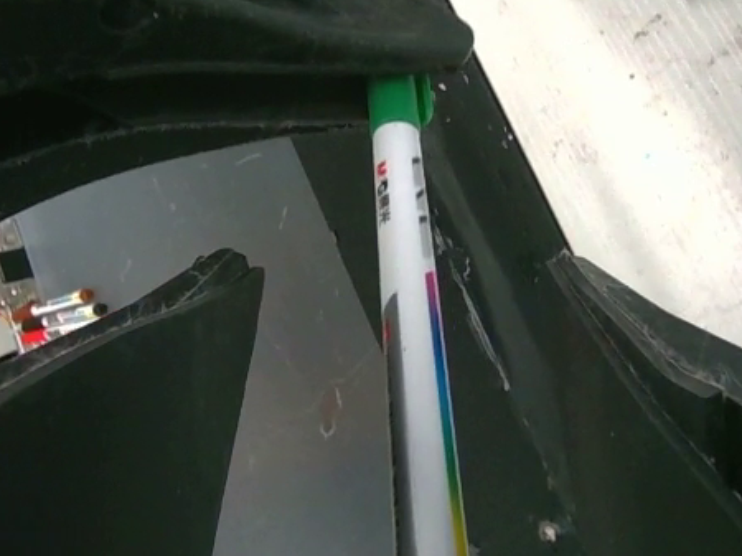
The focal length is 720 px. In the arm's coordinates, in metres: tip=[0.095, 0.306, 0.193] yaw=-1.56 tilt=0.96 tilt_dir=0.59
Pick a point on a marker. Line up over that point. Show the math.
Marker: at (429, 513)
Going straight down, the gripper lands at: (680, 178)
Error right in the image ~ 0.034 m (as if seen from straight overhead; perspective puts the point's pixel left of the landing spot)
Error up in the image ~ -0.027 m
Image right, in the arm's axes = (cos(yaw), sin(yaw)) = (cos(-1.56), sin(-1.56)) = (0.011, -1.000)
Image up, in the arm's axes = (-sin(yaw), cos(yaw)) = (1.000, 0.011)
Move = error right * image right + error up * image up = 0.034 * (0.011, -1.000) + (-0.027) * (1.000, 0.011) = (-0.027, -0.034) m
Target = tip + move = (0.095, 0.306) + (-0.027, -0.034) = (0.068, 0.272) m
Distance to move = sqrt((-0.027)**2 + (-0.034)**2) = 0.043 m
Lined up already (within 0.02 m)? 0.043 >= 0.02, so no
